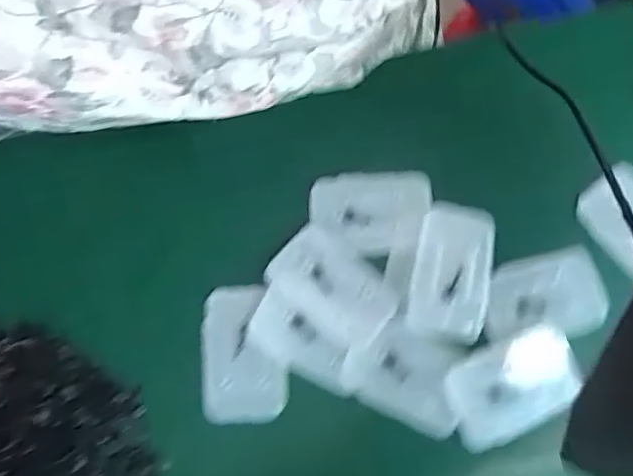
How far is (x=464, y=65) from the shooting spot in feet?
1.420

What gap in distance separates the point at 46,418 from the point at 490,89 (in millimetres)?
349

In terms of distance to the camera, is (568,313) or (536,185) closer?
(568,313)

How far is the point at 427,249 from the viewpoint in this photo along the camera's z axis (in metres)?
0.335

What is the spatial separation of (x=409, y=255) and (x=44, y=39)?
211 millimetres

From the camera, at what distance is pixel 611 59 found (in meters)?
0.395

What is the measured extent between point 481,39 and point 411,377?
0.815ft

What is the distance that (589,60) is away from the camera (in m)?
0.408

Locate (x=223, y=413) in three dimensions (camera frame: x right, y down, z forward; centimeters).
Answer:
(-5.0, 9.4, 32.5)

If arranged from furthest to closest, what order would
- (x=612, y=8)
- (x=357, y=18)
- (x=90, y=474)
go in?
(x=612, y=8) → (x=90, y=474) → (x=357, y=18)

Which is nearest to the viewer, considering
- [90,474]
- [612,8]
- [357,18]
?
[357,18]

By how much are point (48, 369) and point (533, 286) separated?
0.884 ft

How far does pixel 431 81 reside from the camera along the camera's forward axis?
0.445m

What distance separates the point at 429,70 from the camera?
0.445 meters

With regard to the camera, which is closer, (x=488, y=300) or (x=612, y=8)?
(x=488, y=300)

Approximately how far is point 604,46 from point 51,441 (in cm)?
41.7

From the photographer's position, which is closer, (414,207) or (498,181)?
(414,207)

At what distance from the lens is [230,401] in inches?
12.85

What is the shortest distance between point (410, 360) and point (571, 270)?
0.108m

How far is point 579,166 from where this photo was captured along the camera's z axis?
0.391 meters

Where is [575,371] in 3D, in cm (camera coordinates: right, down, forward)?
(14.3, 7.3, 33.0)

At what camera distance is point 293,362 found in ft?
1.080

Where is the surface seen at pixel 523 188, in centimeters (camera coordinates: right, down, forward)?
(14.6, -3.5, 41.9)
